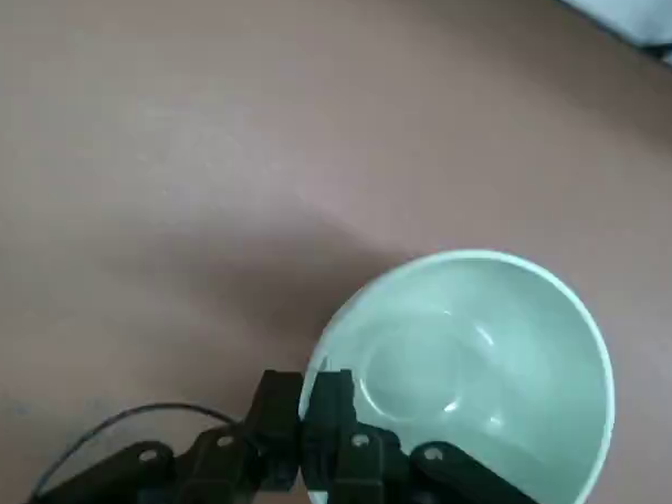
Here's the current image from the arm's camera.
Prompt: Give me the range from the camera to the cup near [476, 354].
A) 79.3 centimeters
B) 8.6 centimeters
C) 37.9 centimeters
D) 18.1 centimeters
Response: D)

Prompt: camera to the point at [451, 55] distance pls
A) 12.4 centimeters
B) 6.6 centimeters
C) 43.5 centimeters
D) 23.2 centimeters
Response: D)

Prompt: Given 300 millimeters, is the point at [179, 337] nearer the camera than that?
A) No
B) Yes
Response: B)

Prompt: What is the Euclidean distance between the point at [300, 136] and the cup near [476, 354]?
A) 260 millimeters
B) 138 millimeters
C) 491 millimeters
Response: B)

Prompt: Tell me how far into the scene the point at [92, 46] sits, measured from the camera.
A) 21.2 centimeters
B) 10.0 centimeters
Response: A)

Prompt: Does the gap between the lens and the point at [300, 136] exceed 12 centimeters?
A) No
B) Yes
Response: B)

